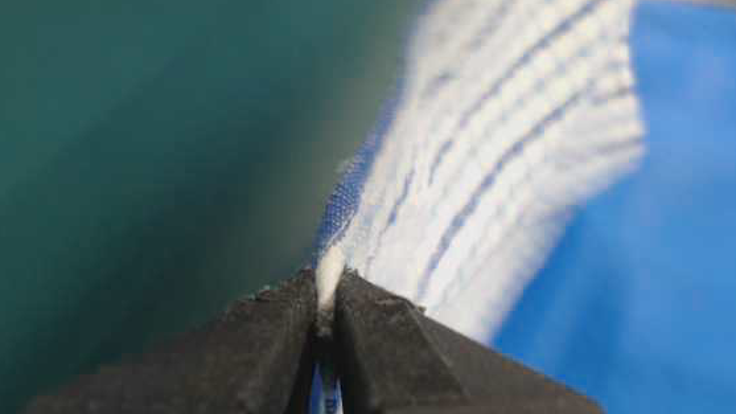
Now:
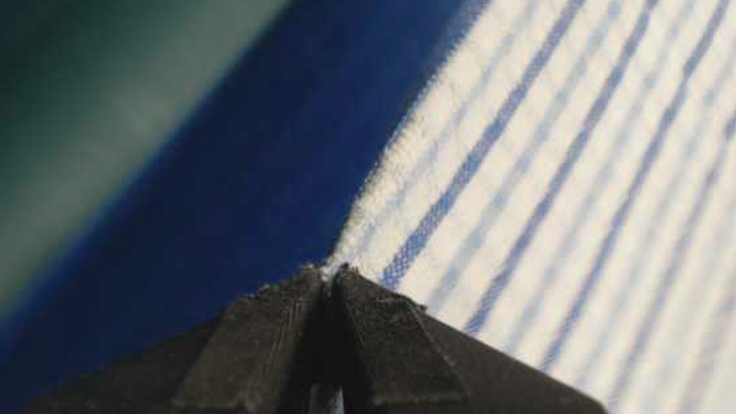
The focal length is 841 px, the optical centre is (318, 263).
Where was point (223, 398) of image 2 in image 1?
on the gripper
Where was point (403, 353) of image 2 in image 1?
on the gripper
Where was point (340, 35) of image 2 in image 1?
hidden
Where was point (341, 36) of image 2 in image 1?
hidden
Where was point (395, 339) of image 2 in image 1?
on the gripper
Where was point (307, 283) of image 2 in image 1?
on the gripper
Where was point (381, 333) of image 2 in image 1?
on the gripper
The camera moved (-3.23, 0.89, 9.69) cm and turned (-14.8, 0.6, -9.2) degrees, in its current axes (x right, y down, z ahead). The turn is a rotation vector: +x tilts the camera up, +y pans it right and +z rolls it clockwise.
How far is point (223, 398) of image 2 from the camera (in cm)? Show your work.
Same point in image 1: it moves with the camera, so can't triangulate
Depth ≈ 9.5 cm
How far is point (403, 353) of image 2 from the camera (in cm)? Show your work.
Same point in image 1: it moves with the camera, so can't triangulate
Depth ≈ 11.0 cm
